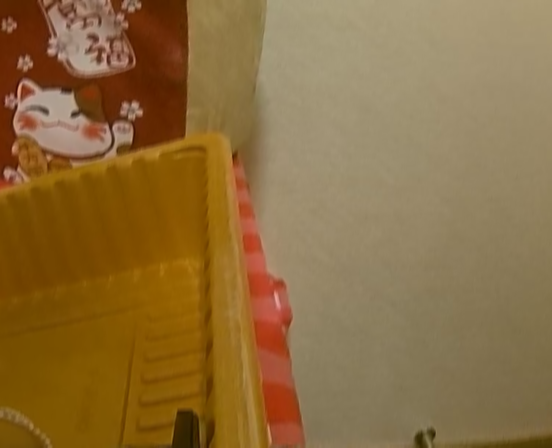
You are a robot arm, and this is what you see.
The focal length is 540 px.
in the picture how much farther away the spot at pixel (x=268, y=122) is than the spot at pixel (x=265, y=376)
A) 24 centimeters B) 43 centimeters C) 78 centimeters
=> B
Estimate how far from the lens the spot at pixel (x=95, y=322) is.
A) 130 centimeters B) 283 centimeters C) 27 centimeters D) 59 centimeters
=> C
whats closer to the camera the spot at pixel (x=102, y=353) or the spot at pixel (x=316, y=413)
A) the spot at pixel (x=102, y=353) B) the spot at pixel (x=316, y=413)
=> A
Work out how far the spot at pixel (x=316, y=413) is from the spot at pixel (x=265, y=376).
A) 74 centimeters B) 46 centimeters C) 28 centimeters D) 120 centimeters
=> A
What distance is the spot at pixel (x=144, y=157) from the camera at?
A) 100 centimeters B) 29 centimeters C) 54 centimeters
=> B
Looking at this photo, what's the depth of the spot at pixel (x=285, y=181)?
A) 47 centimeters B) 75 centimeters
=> B
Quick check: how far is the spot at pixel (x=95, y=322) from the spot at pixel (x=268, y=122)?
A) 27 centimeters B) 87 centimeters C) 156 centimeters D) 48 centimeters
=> D
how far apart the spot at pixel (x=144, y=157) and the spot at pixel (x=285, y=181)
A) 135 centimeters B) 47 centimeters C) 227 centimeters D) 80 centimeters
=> B
